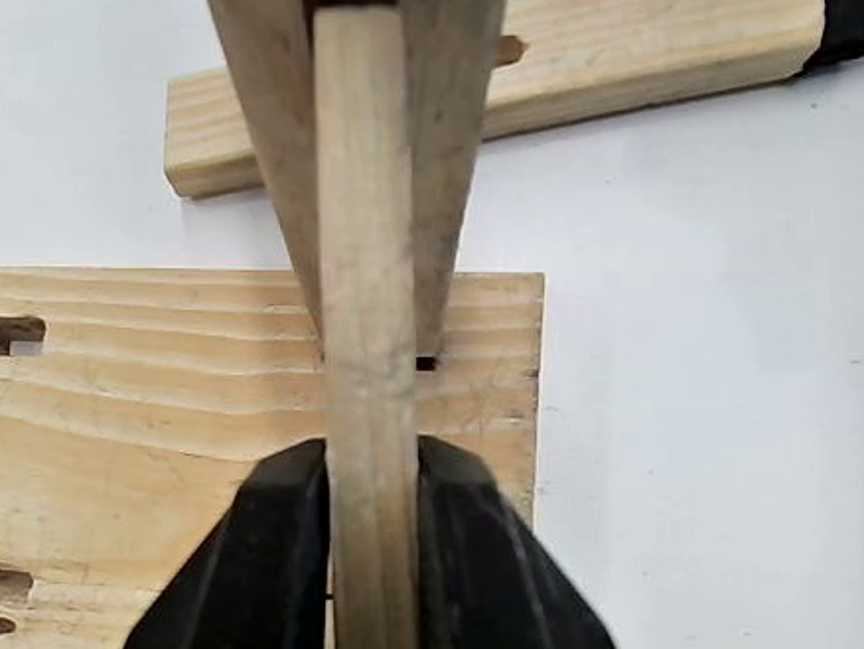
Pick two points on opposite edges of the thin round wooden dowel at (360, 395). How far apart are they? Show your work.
Physical size: about 1.2 cm
Edges: (324, 397), (413, 394)
Size in the image = sqrt((413 - 324)^2 + (397 - 394)^2) = 89 px
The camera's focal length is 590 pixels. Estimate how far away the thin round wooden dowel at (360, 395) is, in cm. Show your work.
Distance = focal length * physical size / size in the image = 590 * 1.2 / 89 = 8.0 cm
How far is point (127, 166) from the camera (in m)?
0.215
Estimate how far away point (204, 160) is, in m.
0.193
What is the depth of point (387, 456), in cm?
7.7
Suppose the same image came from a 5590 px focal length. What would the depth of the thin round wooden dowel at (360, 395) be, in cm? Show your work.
Distance = focal length * physical size / size in the image = 5590 * 1.2 / 89 = 75.4 cm
